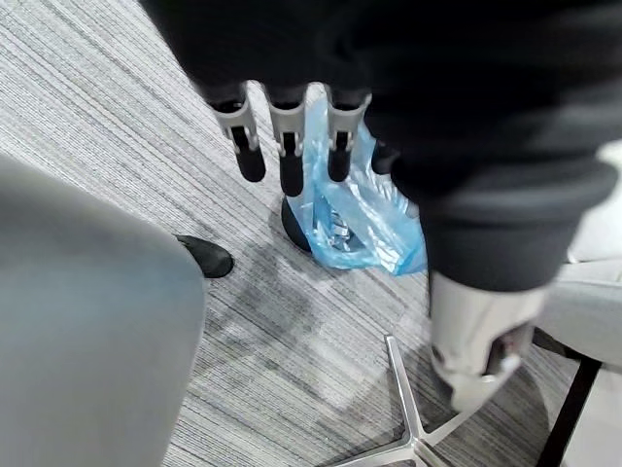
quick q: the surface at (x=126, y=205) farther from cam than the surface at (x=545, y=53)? yes
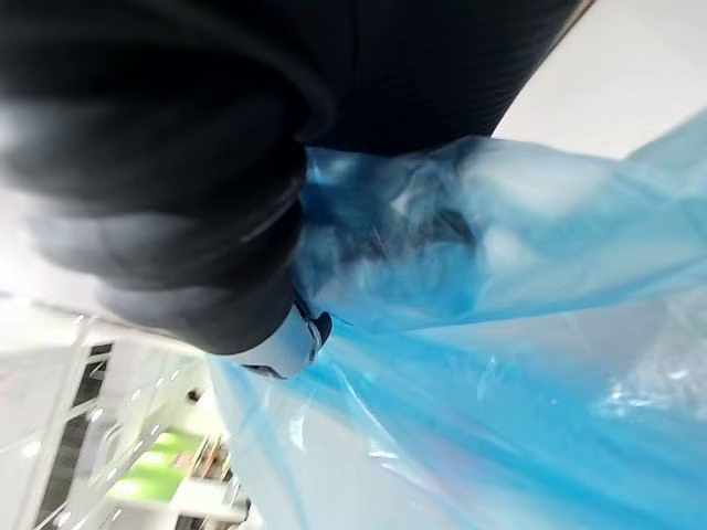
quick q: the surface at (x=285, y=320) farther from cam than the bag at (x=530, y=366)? no
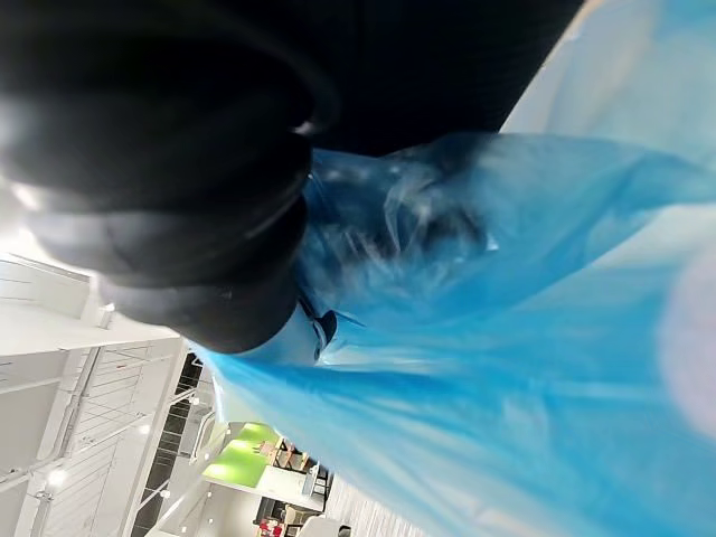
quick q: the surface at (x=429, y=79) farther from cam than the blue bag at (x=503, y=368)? no
